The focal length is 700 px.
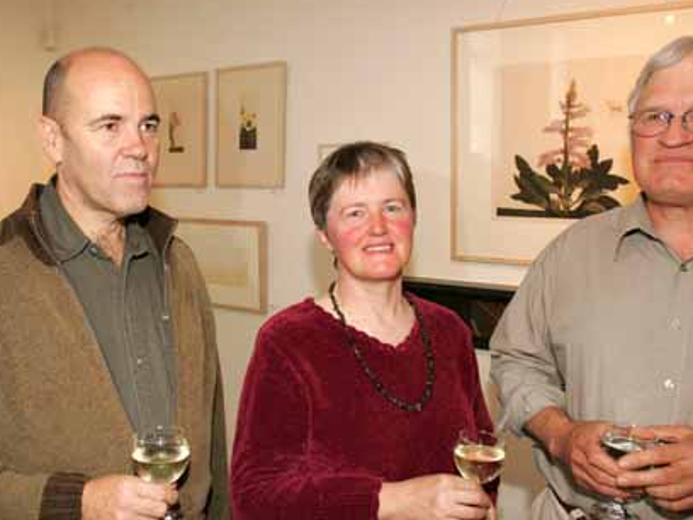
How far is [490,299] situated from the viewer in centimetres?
321

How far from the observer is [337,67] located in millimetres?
3817

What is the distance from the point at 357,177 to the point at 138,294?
62cm

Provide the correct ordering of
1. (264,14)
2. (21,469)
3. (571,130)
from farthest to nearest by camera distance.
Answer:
(264,14) → (571,130) → (21,469)

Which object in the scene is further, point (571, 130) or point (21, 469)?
point (571, 130)

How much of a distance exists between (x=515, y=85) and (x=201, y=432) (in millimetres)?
2166

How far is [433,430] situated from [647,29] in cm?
199

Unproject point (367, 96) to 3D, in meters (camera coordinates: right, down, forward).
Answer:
(0.11, -0.86, 3.69)

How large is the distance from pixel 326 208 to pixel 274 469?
2.15ft

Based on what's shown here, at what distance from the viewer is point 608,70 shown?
113 inches

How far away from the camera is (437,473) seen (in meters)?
1.67

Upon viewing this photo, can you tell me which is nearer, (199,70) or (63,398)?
(63,398)

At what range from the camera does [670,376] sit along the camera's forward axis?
1669 millimetres

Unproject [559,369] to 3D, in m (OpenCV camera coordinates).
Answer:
(0.62, 0.32, 1.98)

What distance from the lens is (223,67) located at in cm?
437

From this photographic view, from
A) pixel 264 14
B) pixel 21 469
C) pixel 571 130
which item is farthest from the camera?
pixel 264 14

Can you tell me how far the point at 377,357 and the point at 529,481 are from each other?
1.89 m

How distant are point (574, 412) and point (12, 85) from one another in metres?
4.70

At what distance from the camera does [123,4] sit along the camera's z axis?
4915mm

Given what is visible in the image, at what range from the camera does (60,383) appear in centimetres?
155

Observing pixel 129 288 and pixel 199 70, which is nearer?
pixel 129 288

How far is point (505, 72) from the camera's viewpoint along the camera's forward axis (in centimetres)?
318

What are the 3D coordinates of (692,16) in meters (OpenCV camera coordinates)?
(1.33, -0.94, 2.67)
